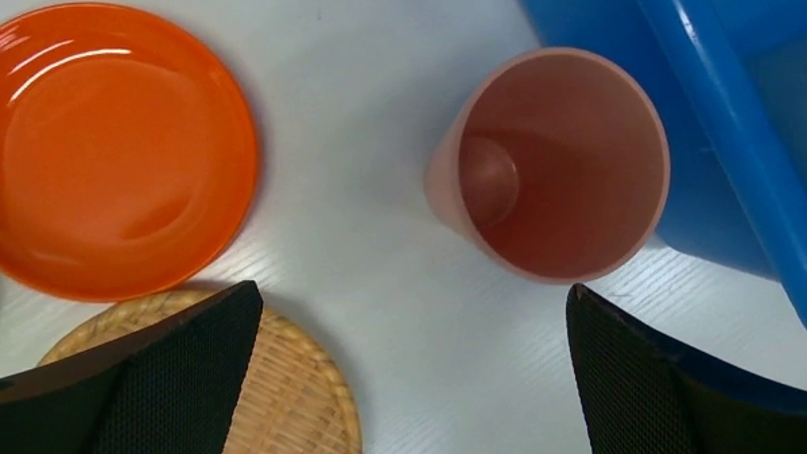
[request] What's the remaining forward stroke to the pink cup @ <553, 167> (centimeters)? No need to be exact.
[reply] 12 cm from the fingertips.
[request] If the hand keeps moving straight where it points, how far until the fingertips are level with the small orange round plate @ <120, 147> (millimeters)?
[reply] Around 125 mm forward.
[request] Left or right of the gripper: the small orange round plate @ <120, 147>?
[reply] Easy: left.
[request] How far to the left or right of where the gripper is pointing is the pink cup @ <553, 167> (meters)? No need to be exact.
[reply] Estimate: 0.07 m right.
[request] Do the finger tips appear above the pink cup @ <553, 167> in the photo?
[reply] No.
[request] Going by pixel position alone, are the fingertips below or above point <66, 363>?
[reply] In the photo, the fingertips are above point <66, 363>.
